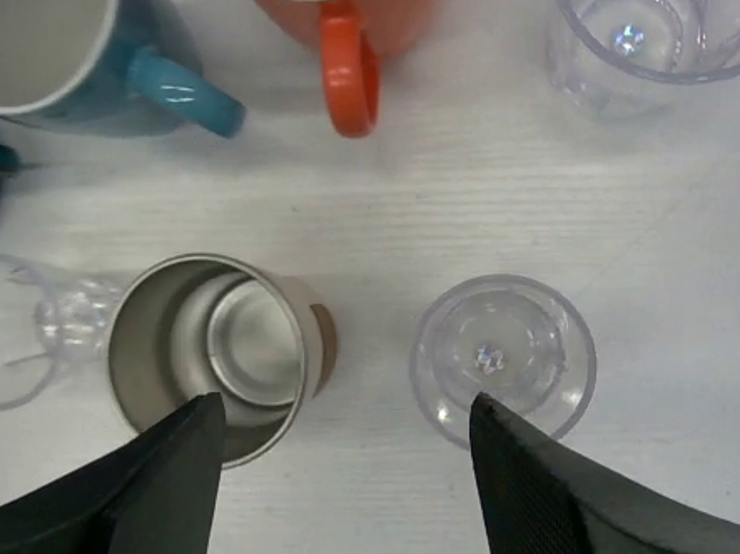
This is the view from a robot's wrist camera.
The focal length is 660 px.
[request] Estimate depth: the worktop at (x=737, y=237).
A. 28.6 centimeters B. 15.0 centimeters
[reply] A.
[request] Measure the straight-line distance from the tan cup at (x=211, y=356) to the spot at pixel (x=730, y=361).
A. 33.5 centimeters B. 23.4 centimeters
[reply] B.
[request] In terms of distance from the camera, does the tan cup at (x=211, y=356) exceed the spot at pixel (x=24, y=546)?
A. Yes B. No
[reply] A.
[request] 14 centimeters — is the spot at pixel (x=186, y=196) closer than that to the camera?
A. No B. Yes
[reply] A.
